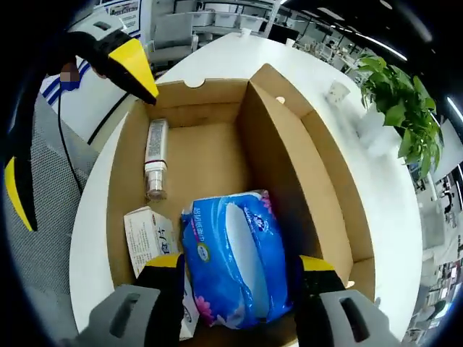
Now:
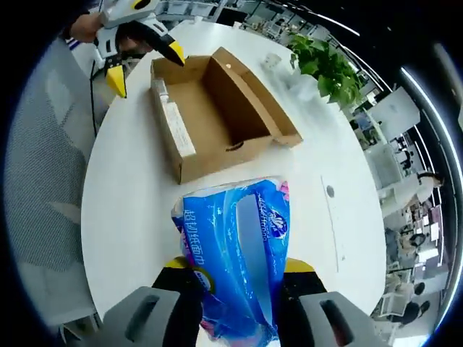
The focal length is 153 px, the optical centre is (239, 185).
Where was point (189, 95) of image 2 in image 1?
[207, 155]
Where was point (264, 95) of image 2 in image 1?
[334, 161]
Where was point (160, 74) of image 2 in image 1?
[159, 113]
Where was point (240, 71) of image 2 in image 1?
[299, 110]
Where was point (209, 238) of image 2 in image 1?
moved
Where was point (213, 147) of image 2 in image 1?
hidden
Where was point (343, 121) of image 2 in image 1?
[406, 178]
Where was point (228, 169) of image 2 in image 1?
hidden
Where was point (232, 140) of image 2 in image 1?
hidden
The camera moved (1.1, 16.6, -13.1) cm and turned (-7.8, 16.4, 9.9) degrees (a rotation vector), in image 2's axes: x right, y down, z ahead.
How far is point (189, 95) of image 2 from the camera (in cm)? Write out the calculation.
Same point in image 1: (207, 155)
Lens distortion: too large to triangulate
Depth by eye: about 31.6 cm
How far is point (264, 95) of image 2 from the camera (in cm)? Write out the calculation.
Same point in image 1: (334, 161)
Lens distortion: too large to triangulate
Depth by eye: about 38.4 cm
